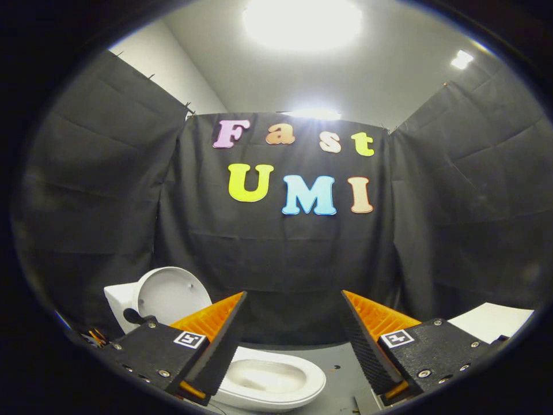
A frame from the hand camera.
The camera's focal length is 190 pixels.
the surface at (298,242)/the surface at (293,97) farther from lens: surface at (293,97)
range to the surface at (175,252) (millimetres): 1130
range the surface at (359,227) to the surface at (269,87) (millimetres): 2929
farther object (the surface at (189,125) | the surface at (359,227)): surface at (189,125)
the surface at (406,225) depth value (millimetres): 968
distance from camera to the surface at (269,87) (millimetres): 2572
spatial distance the surface at (175,252) to the surface at (406,225) (millimetres): 1522
